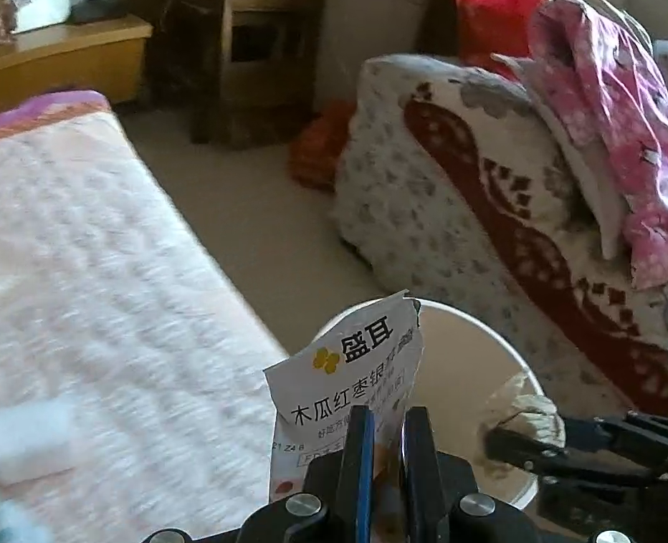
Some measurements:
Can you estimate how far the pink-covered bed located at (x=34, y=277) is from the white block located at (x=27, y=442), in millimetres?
Approx. 177 mm.

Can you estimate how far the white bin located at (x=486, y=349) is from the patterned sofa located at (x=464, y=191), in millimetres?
Approx. 330 mm.

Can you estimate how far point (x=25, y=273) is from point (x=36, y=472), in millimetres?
Approx. 185 mm.

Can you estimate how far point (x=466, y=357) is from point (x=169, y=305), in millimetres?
Approx. 349 mm.

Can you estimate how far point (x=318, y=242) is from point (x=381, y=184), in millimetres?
Approx. 284 mm.

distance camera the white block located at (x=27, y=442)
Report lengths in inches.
Approx. 7.1 in.

